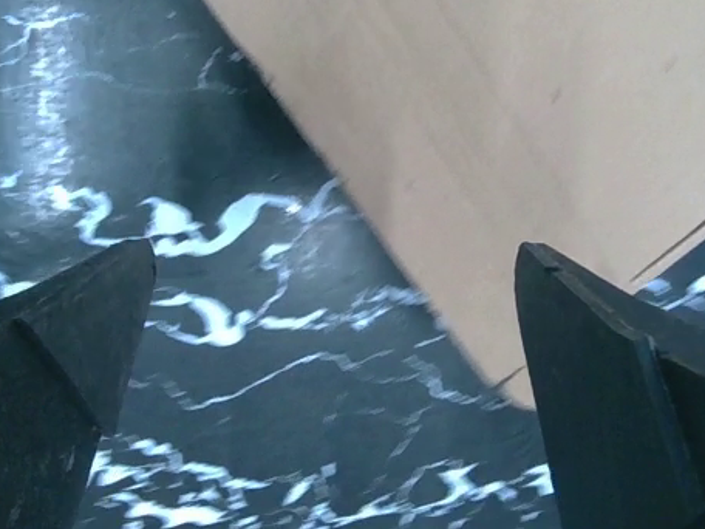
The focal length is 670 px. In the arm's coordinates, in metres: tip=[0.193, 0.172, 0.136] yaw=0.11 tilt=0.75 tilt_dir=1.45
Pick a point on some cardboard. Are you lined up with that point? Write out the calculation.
Cardboard: pixel (569, 0)
Where the gripper would land, going straight down: (275, 176)
Gap right in the image ≈ 0.092 m
Gap up in the image ≈ 0.064 m
Image right, in the arm's axes = (cos(yaw), sin(yaw)) = (cos(0.11), sin(0.11)) = (0.994, 0.110)
Image up, in the arm's axes = (-sin(yaw), cos(yaw)) = (-0.110, 0.994)
Move = gap right · image right + gap up · image up = 0.092 · (0.994, 0.110) + 0.064 · (-0.110, 0.994) = (0.084, 0.074) m
Target = tip + move = (0.193, 0.172) + (0.084, 0.074) = (0.277, 0.246) m
Distance to move = √(0.084² + 0.074²) = 0.112 m
Lined up (within 0.02 m)? 0.112 ≥ 0.02, so no
